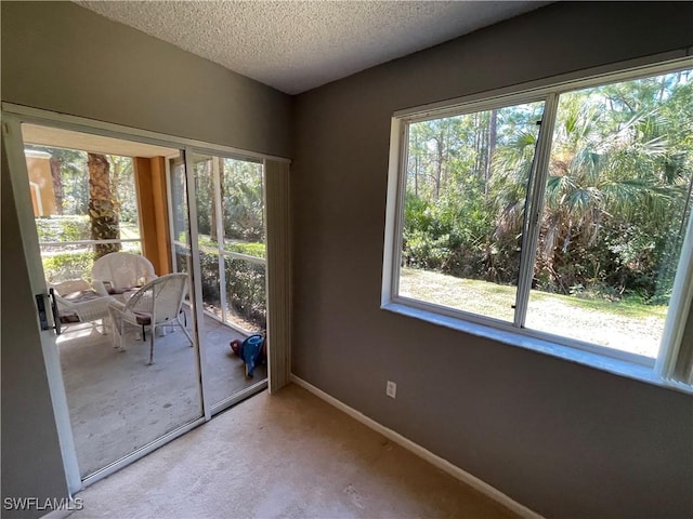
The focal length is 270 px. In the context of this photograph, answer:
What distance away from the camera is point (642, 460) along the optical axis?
1.11m

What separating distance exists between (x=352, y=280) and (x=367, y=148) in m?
0.92

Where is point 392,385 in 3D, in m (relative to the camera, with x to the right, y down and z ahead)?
(0.32, 0.87, 1.85)

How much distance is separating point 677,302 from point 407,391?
1.35 m

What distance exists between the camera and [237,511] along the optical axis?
138 cm

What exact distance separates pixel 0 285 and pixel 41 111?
0.77 m

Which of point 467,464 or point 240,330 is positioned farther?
point 240,330

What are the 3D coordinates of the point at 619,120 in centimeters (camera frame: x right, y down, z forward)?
(116, -59, 114)

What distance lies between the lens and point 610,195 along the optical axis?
1.18 metres

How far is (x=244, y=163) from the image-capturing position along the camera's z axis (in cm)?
215

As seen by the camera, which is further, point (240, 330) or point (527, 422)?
point (240, 330)

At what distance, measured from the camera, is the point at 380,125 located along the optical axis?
5.59 ft

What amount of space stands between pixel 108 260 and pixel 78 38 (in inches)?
50.5

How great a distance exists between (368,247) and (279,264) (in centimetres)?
84

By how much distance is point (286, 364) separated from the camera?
2459 mm

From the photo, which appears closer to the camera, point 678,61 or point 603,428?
point 678,61

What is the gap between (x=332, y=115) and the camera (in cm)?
192

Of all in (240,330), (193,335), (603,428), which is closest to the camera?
(603,428)

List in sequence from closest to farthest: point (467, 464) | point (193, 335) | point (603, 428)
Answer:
1. point (603, 428)
2. point (467, 464)
3. point (193, 335)

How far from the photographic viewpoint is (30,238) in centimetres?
119

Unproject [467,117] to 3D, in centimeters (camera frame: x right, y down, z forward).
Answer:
(68, -81, 152)

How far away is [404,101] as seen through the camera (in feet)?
5.25

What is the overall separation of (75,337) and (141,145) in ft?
5.15
